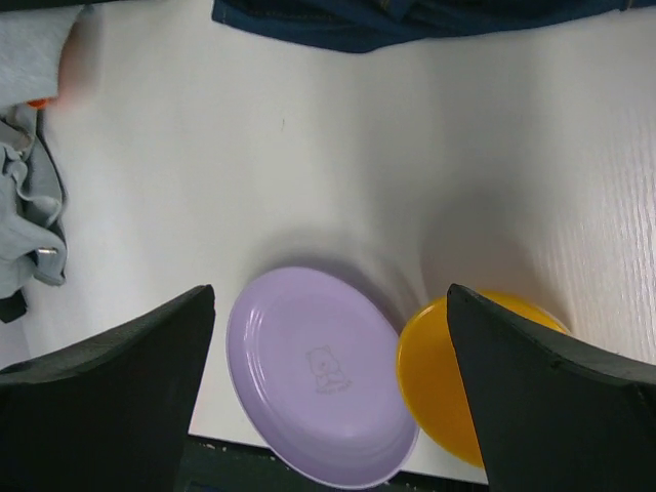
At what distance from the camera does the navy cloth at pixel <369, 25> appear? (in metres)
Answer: 0.266 m, roughly.
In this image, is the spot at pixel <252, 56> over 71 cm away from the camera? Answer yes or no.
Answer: No
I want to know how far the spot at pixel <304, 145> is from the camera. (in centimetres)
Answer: Depth: 33.9 cm.
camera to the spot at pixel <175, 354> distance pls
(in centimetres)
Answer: The depth is 11.3 cm.
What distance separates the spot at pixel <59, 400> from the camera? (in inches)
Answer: That's 2.6 in.
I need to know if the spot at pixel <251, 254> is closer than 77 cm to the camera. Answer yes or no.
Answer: Yes
